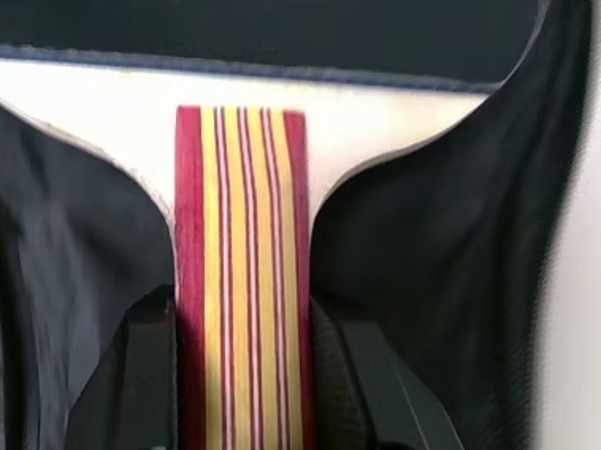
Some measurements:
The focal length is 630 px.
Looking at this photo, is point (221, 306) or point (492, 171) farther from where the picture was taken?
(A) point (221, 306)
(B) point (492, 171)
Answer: B
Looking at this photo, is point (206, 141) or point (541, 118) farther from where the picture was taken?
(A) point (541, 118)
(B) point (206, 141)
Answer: A
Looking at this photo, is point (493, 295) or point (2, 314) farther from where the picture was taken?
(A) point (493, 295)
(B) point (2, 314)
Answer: A
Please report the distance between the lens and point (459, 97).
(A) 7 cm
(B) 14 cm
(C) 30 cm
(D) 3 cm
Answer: B
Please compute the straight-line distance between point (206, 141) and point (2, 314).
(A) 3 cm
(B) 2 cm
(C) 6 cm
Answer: C
